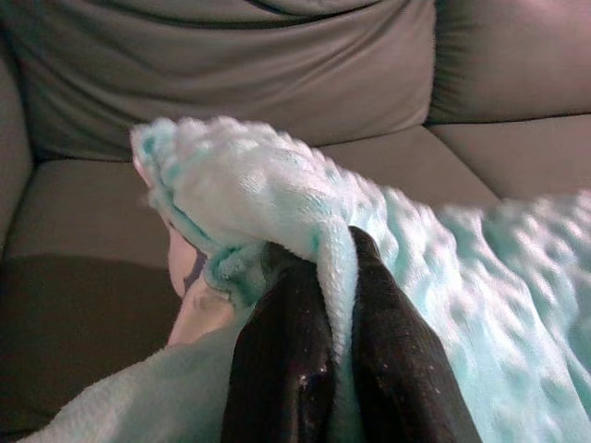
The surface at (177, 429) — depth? 6.7 centimetres
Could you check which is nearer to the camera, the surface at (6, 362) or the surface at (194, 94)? the surface at (6, 362)
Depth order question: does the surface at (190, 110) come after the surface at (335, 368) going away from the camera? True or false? true
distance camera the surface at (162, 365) 7.7 centimetres
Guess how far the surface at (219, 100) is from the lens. 40.4 centimetres
